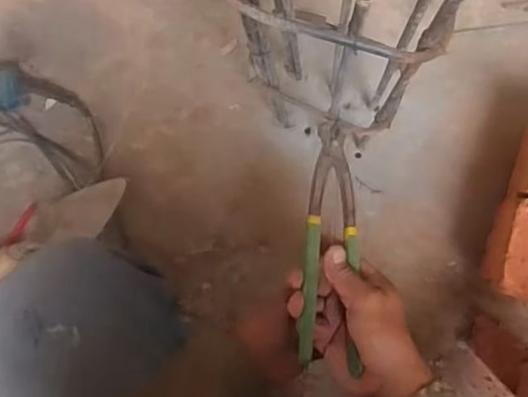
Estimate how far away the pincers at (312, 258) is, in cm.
51.7
